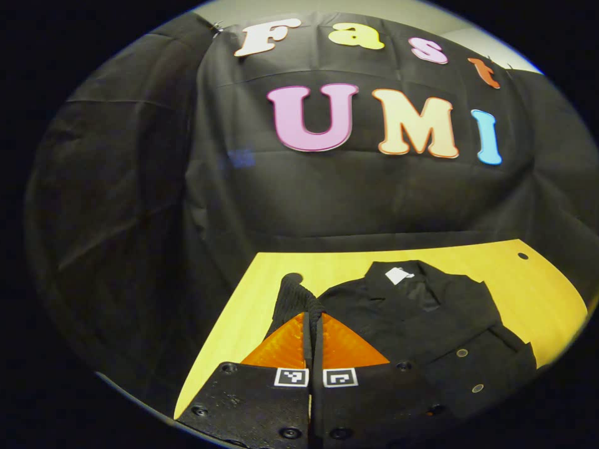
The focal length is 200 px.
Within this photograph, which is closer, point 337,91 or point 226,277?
point 337,91

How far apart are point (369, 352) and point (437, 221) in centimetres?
77.4

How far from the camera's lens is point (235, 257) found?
0.835m

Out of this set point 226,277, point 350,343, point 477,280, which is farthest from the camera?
point 226,277

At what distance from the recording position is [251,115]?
619 millimetres

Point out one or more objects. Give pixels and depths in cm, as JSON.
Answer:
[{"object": "table", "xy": [241, 305], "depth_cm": 36.7}, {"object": "jacket", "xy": [434, 324], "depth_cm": 25.1}]

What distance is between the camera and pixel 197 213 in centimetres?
70.8

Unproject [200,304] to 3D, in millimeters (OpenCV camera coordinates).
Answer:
(-395, 352, 650)

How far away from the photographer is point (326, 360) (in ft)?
0.244

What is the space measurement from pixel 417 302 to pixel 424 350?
14.1cm

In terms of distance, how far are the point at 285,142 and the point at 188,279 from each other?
2.141 ft

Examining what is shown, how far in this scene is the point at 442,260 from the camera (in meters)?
0.460

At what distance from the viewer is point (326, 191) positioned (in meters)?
0.673

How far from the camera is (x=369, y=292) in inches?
15.07

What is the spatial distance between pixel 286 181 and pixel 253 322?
0.525 m

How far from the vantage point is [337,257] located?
55.5 centimetres

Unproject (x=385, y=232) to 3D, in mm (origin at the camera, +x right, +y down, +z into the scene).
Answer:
(329, 34, 703)

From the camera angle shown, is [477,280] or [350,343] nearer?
[350,343]
